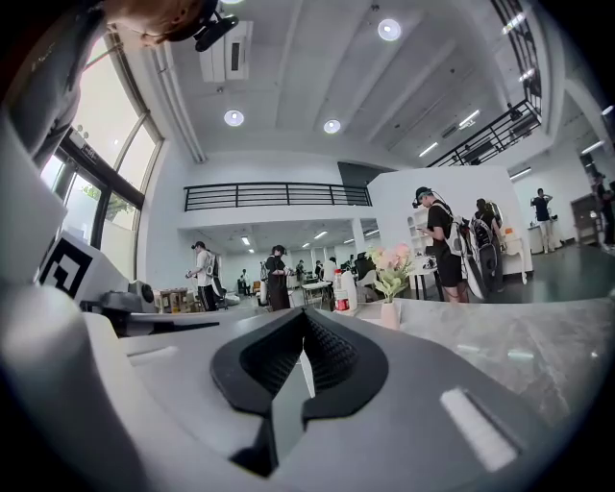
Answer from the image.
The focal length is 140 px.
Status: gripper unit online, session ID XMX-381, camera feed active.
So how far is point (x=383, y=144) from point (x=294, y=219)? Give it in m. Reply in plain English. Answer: About 5.47 meters apart.
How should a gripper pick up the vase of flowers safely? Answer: Grip the vase gently around its body and keep it upright, without squeezing the flowers.
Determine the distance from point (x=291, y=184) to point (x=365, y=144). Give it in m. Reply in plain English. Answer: The distance is about 4.00 meters.
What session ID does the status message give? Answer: The session ID is XMX-381.
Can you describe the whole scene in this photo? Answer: A wide fisheye view shows a bright, high-ceilinged room with white walls, tall windows on the left and an upper level with dark railings. Several people stand around the room, some wearing dark caps and backpack-like gear. In the foreground, black gripper jaws extend over a grey surface, with flowers standing beyond them.
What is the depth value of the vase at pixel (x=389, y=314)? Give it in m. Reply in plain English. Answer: 0.37 meters.
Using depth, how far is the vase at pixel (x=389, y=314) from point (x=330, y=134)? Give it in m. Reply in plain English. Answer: My estimate is 6.50 meters.
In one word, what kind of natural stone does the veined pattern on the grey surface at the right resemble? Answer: Marble
